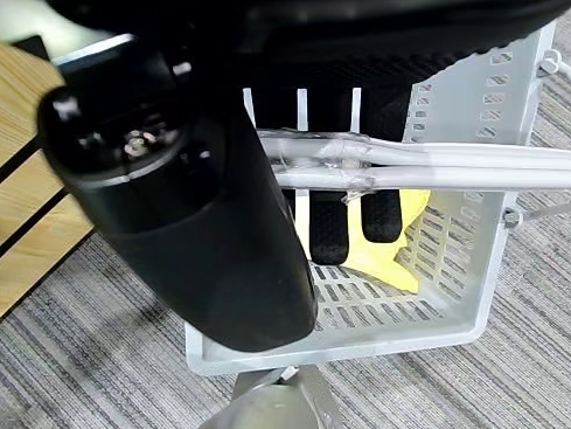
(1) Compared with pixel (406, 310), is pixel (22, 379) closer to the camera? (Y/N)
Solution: N
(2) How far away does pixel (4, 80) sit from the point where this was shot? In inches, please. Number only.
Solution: 12.7
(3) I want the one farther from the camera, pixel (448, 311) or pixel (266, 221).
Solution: pixel (448, 311)
